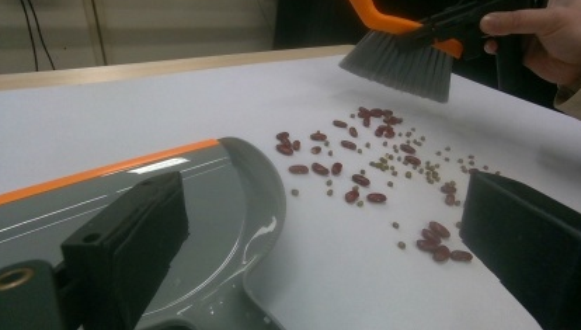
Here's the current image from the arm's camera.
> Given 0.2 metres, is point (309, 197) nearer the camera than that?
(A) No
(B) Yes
A
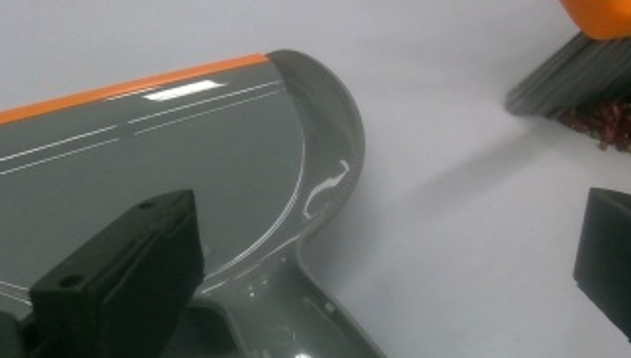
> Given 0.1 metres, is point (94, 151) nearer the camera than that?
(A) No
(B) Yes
A
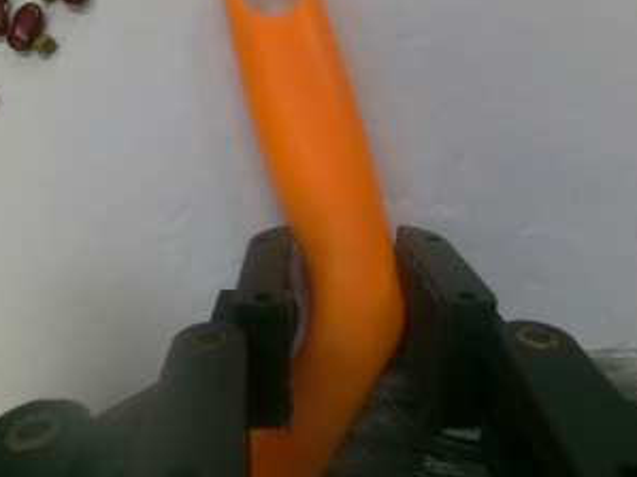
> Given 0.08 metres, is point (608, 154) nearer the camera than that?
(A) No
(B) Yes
A
